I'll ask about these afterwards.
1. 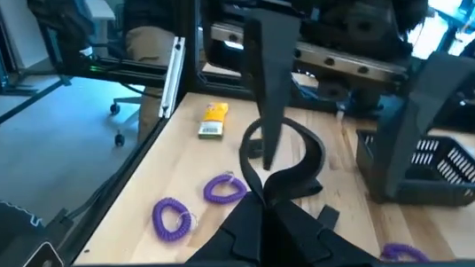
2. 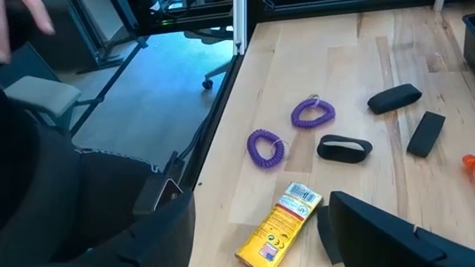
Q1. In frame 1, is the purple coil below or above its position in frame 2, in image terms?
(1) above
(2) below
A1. (2)

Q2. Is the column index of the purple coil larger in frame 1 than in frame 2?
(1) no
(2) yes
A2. (1)

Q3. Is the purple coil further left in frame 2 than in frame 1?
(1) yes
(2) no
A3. (2)

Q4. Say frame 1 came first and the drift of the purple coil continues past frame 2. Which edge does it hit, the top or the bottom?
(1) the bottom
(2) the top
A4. (2)

